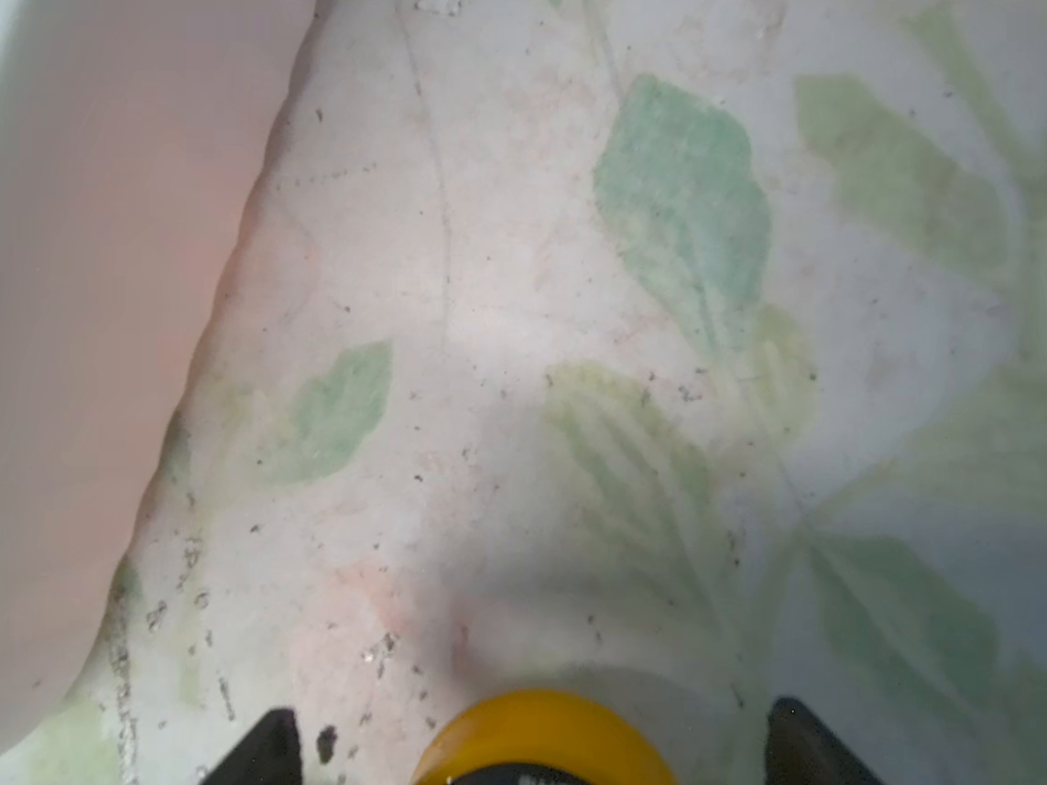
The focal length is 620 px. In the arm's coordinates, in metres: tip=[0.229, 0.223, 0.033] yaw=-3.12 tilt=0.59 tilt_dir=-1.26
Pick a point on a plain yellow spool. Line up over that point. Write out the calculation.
Plain yellow spool: pixel (560, 732)
Where the gripper would land: (520, 728)
Gap right in the image ≈ 0.005 m
Gap up in the image ≈ -0.002 m
Image right, in the arm's axes = (cos(yaw), sin(yaw)) = (cos(-3.12), sin(-3.12)) = (-1.000, -0.022)
Image up, in the arm's axes = (-sin(yaw), cos(yaw)) = (0.022, -1.000)
Move = gap right · image right + gap up · image up = 0.005 · (-1.000, -0.022) + (-0.002) · (0.022, -1.000) = (-0.005, 0.002) m
Goal = tip + move = (0.229, 0.223) + (-0.005, 0.002) = (0.224, 0.225) m
Distance to move = √((-0.005)² + 0.002²) = 0.005 m
Lined up before the move (within 0.02 m)? 0.005 < 0.02, so yes
